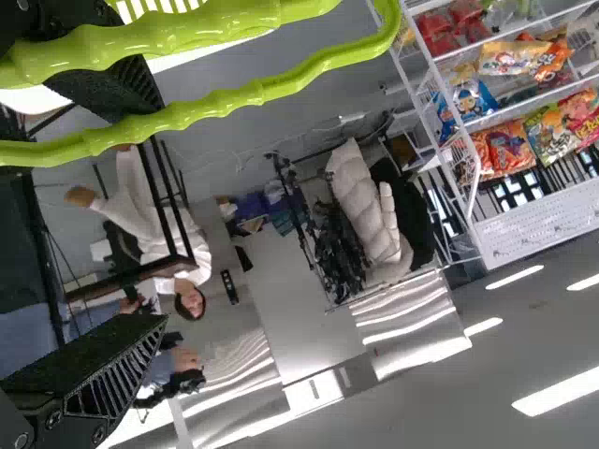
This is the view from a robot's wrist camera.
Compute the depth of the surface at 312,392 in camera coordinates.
Its depth is about 364 centimetres.

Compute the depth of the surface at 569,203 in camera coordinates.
Its depth is about 150 centimetres.

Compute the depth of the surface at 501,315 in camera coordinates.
Its depth is about 526 centimetres.

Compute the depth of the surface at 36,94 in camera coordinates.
Its depth is about 75 centimetres.

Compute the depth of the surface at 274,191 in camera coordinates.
Its depth is about 421 centimetres.

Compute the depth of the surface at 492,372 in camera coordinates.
Its depth is about 354 centimetres.

